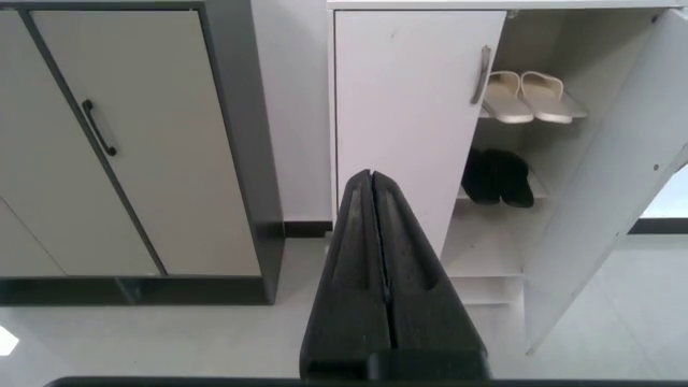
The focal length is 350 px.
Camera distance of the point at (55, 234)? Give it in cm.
79.9
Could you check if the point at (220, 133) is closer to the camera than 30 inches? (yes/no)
yes
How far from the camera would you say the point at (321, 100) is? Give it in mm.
872
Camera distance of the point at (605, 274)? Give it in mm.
1048
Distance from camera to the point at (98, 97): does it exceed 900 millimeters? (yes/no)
no
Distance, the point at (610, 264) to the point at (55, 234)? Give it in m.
1.488
